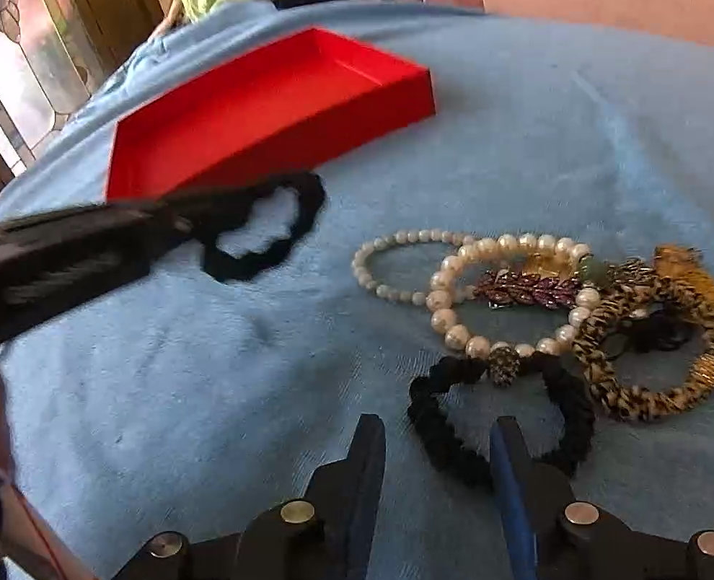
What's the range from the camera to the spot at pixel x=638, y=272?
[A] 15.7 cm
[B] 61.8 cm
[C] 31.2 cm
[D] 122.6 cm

A

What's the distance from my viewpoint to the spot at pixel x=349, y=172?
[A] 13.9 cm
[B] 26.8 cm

B

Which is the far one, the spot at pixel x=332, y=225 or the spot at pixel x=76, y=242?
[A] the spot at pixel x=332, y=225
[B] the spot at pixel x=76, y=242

A

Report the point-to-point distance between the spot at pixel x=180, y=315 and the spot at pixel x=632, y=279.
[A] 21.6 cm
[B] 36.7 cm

A

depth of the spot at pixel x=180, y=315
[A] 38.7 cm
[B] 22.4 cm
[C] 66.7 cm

B

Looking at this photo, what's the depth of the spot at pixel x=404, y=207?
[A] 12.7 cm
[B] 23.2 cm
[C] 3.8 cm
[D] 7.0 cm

B

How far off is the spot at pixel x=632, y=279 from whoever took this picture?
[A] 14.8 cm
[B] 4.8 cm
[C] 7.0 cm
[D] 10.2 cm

A

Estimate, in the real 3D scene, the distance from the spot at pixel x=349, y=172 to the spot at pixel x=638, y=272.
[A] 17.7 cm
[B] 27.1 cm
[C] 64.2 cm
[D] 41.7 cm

A

